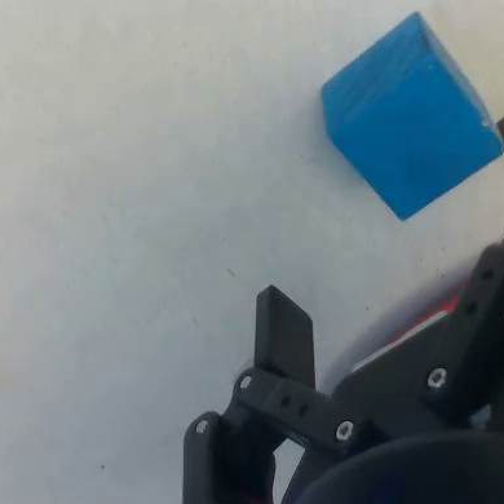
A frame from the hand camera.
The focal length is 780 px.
To fit around the block located at column 406, row 116, the fingers should spread 2.0 inches.
The block located at column 406, row 116 appears at a camera distance of 11.4 inches.
